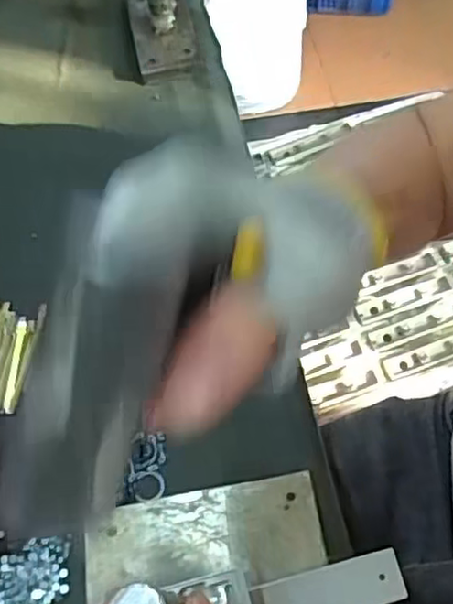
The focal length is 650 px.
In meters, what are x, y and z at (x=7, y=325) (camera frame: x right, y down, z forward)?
(-0.164, 0.018, 0.514)

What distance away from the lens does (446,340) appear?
0.92m

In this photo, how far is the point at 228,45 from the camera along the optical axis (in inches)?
58.87

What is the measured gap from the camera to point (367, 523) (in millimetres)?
503

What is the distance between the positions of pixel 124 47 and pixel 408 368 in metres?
0.55

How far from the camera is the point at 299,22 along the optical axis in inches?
59.58

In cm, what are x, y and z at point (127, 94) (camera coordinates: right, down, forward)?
(-9.2, -19.8, 64.2)

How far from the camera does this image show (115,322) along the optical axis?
0.15 m

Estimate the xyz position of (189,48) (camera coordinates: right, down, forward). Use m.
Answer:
(-0.033, -0.248, 0.657)

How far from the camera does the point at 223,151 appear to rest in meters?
0.61

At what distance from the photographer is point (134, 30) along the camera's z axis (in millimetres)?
673

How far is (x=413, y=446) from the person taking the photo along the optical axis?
555 millimetres

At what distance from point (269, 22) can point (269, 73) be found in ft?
0.41

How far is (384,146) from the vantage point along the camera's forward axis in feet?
1.31
